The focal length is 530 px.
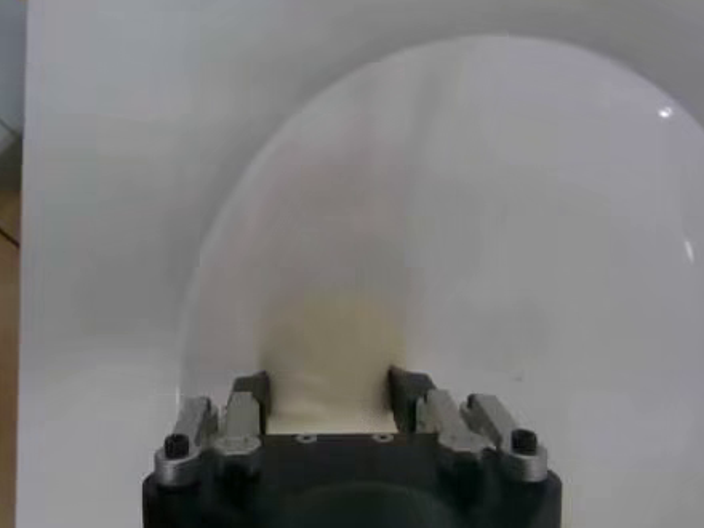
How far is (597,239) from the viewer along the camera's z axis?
0.29 meters

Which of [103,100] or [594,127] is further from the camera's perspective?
[594,127]

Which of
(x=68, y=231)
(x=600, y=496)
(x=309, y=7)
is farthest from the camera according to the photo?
(x=600, y=496)

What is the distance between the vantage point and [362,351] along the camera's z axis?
26.0 cm

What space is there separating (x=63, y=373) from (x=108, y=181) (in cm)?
9.0

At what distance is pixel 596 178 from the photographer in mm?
280

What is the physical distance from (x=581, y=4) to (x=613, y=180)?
95 millimetres

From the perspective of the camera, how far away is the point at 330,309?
0.25 meters

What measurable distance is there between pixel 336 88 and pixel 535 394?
184 mm

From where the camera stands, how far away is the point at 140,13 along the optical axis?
0.23 metres

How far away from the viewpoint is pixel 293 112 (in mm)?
251

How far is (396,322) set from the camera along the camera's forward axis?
0.856ft

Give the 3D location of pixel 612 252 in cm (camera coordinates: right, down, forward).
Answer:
(13.6, -0.6, 28.8)

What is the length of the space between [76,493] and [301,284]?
0.465ft

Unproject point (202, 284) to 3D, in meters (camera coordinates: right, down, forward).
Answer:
(-0.063, 0.008, 0.218)

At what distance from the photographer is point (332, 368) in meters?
0.26

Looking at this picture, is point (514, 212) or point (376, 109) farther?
point (514, 212)

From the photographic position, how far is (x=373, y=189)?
9.88 inches

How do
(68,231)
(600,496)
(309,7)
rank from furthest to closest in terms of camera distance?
(600,496) > (309,7) > (68,231)

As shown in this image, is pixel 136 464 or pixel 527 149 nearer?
pixel 136 464

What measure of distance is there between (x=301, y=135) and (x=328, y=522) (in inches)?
6.16

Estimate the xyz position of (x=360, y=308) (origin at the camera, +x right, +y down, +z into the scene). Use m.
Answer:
(0.004, 0.021, 0.254)

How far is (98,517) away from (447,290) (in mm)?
198
